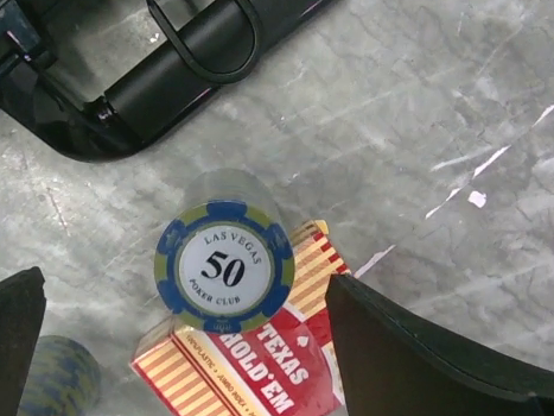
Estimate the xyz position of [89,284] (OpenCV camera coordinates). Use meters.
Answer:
(-0.079, 0.032, 0.207)

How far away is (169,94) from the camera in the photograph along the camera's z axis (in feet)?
0.582

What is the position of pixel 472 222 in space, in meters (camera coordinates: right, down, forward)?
(0.078, 0.006, 0.221)

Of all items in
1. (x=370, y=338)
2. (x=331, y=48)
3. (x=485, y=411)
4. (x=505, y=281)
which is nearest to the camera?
(x=485, y=411)

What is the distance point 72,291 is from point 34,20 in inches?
4.37

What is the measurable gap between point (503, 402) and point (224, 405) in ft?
0.506

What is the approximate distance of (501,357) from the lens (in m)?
0.092

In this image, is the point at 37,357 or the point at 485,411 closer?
the point at 485,411

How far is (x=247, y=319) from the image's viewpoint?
0.486ft

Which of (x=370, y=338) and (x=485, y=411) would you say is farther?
(x=370, y=338)

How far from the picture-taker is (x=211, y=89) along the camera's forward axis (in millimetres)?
186

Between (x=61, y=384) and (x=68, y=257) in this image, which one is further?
(x=68, y=257)

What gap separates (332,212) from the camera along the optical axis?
0.213m

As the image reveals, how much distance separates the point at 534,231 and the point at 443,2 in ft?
0.321

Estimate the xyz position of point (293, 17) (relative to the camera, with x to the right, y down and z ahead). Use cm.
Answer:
(0.5, -6.6, 18.2)

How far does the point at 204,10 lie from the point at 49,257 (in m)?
0.116

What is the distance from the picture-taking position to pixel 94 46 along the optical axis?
0.190m

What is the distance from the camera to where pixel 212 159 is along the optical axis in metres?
0.204

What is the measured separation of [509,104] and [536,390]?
0.542ft

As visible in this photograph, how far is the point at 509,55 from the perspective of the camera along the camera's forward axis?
0.209m

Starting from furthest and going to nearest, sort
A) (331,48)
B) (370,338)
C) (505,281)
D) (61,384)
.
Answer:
(505,281) > (331,48) > (61,384) > (370,338)

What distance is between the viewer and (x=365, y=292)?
0.127 meters

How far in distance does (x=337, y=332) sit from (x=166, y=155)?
101 millimetres
